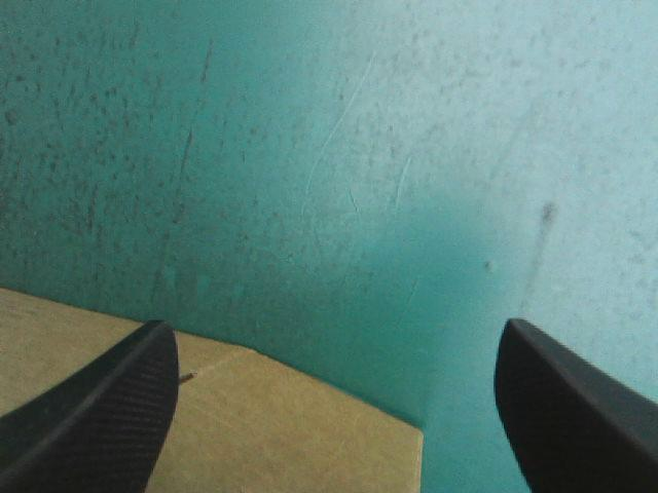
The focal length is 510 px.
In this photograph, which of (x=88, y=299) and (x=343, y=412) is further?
(x=88, y=299)

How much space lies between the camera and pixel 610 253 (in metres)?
0.244

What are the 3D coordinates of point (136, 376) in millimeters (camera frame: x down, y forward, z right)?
(30, 99, -37)

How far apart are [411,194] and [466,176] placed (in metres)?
0.029

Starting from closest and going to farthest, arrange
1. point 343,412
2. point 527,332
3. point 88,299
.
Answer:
1. point 527,332
2. point 343,412
3. point 88,299

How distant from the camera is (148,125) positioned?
293 millimetres

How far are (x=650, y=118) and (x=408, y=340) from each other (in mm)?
157

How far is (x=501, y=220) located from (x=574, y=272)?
42mm

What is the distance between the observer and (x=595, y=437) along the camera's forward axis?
0.265ft

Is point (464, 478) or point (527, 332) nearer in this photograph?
point (527, 332)

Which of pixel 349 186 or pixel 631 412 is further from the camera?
pixel 349 186

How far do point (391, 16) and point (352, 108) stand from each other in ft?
0.164

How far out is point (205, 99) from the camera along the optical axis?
0.936 ft

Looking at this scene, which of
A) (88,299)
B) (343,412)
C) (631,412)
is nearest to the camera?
(631,412)

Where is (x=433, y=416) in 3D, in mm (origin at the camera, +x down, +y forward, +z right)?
(101, 265, 55)

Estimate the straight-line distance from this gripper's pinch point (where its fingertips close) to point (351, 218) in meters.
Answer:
0.152

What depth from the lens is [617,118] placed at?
242 millimetres

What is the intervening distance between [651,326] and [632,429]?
19.9 centimetres

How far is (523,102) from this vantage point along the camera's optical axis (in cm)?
25.1

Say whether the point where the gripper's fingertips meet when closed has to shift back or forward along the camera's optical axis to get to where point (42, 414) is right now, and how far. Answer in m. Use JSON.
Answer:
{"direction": "back", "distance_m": 0.043}

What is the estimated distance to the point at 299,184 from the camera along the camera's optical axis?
0.276m

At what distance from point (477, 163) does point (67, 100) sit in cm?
23.8

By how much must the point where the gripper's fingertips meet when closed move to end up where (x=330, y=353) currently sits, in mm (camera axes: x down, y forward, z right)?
(39, 153, 0)

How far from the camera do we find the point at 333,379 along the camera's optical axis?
27.5 centimetres

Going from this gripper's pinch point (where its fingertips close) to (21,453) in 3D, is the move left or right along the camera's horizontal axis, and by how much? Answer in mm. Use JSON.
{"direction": "left", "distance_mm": 42}

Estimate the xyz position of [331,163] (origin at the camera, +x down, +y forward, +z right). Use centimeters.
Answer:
(-3.1, 27.2, 0.2)

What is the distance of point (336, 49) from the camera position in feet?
0.883
